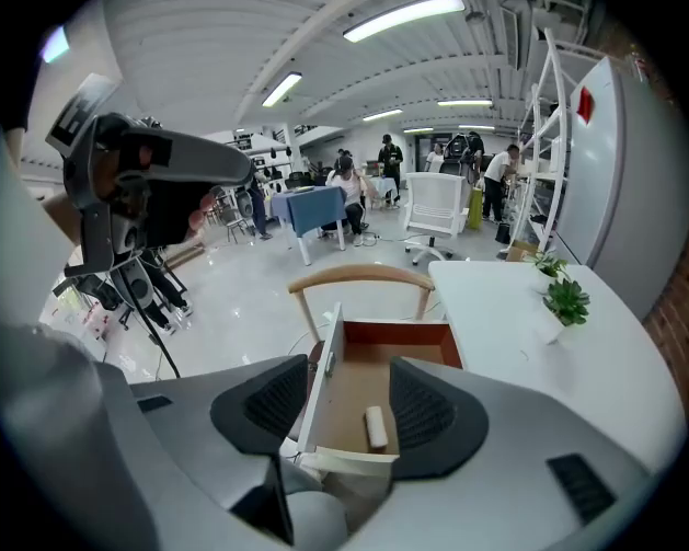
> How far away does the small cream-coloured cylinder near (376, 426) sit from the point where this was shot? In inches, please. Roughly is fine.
10 in
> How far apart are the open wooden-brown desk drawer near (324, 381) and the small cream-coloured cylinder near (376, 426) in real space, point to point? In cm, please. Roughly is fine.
16 cm
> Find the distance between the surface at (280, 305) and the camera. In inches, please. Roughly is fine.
56 in
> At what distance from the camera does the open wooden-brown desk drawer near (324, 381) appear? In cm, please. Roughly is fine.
26 cm
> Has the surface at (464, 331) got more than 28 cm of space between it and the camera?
no
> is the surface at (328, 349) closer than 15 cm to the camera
no
